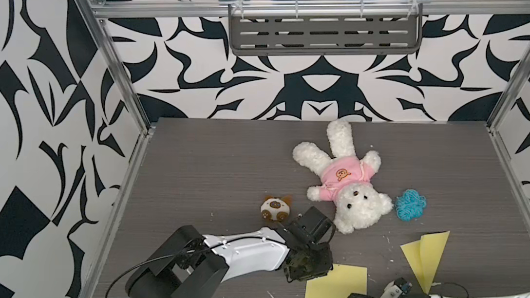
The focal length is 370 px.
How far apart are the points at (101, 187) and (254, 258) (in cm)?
67.2
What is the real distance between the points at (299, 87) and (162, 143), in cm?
48.6
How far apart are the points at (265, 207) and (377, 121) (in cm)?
52.0
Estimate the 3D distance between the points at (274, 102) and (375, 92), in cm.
32.7
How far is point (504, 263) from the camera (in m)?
0.928
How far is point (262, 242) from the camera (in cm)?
60.7
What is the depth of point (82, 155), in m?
0.935
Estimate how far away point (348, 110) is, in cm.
122.8
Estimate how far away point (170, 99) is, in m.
1.192
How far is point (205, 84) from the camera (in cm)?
114.4
